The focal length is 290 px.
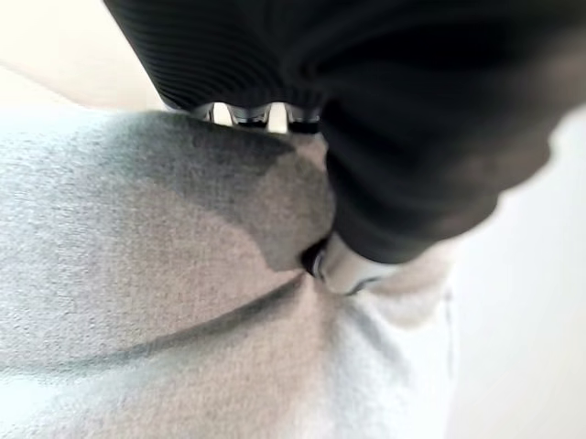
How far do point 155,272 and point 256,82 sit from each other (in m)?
0.065

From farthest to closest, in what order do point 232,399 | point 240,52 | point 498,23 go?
point 232,399 > point 240,52 > point 498,23

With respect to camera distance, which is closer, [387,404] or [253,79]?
[253,79]

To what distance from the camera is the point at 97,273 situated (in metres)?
0.086

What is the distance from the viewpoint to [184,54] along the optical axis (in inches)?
2.86

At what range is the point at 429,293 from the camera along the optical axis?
0.136 meters

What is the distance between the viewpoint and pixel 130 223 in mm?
93

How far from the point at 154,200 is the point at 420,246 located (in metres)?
0.086

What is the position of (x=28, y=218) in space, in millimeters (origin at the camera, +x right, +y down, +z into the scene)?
(-81, -5, 86)

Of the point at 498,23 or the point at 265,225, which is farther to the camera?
the point at 265,225

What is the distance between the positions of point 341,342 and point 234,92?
0.098 metres

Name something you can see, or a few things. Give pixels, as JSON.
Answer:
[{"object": "grey cloth", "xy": [137, 274]}]

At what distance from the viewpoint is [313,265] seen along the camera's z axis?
0.373 feet

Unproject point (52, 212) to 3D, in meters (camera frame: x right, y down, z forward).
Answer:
(-0.075, -0.007, 0.088)

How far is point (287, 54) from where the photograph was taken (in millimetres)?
58

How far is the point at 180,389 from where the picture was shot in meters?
0.088

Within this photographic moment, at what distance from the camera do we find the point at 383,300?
0.427ft

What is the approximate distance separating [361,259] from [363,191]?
2.8cm
